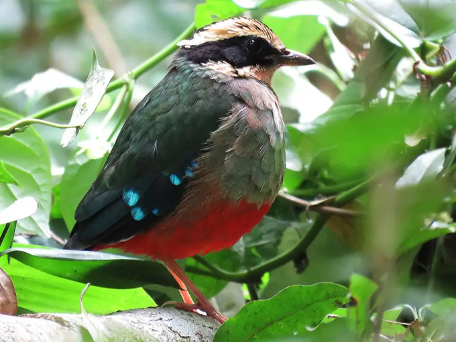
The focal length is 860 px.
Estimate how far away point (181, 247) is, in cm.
47.9
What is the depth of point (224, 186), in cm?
46.7
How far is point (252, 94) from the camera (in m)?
0.501
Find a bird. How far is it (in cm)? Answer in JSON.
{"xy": [195, 153], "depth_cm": 47.5}
